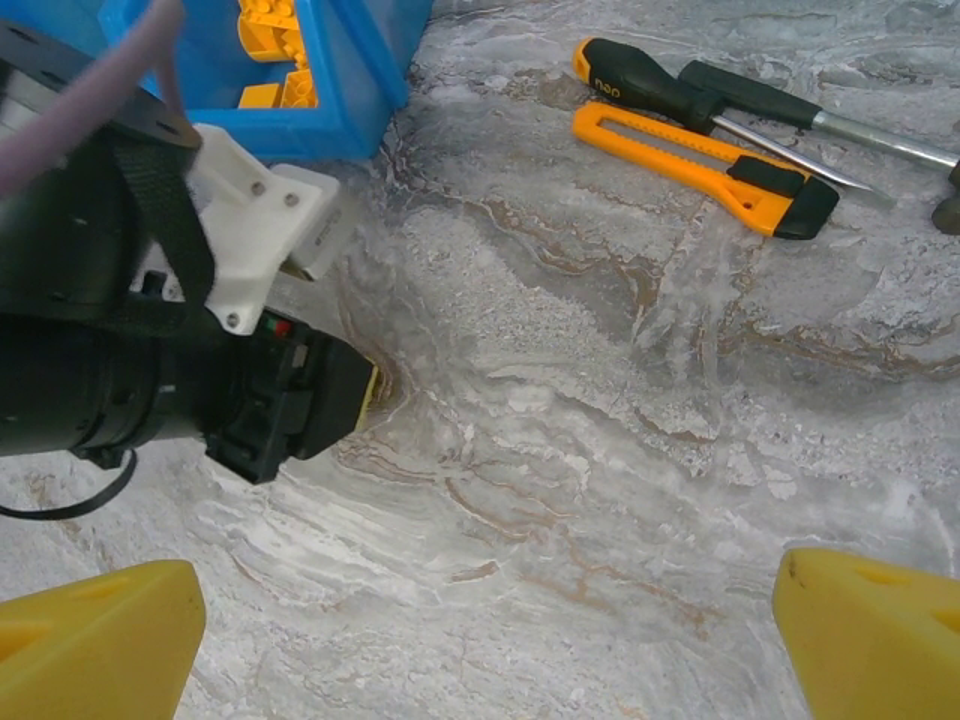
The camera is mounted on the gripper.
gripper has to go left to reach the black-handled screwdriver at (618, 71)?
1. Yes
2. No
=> 2.
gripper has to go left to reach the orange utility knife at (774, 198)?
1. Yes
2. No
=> 2.
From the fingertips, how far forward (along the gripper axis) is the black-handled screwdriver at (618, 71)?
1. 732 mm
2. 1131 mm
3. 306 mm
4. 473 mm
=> 3.
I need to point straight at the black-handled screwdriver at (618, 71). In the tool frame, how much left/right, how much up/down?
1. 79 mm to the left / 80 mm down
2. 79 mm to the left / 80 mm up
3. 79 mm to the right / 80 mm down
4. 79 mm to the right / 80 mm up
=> 4.
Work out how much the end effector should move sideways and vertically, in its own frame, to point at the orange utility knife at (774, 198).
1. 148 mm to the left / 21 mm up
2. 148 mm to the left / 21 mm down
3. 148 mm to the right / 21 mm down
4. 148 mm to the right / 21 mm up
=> 4.
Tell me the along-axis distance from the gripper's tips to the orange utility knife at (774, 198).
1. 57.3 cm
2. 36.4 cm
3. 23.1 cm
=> 3.
